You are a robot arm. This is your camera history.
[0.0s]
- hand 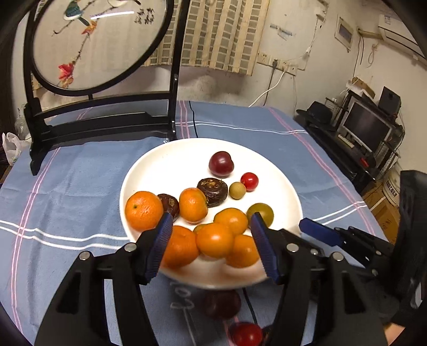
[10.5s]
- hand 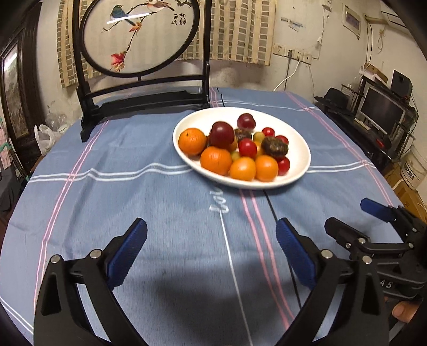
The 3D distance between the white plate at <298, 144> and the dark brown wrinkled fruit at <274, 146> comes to 4.5 in.
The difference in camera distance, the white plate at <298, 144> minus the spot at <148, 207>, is 3.5 in.
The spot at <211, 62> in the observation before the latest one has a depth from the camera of 26.7 in.
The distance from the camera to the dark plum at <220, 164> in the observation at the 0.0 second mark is 10.1 in.
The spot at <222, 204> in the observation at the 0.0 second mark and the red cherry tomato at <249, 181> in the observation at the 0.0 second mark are 2.2 in apart.
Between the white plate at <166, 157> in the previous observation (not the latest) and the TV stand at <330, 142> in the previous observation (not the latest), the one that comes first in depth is the white plate.
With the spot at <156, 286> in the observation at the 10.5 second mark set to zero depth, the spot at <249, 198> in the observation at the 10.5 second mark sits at 3.5 in.
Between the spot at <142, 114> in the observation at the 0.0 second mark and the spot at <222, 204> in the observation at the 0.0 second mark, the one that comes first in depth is the spot at <222, 204> in the observation at the 0.0 second mark.
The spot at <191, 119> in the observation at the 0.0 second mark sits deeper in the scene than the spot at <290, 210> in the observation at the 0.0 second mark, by 7.7 in.
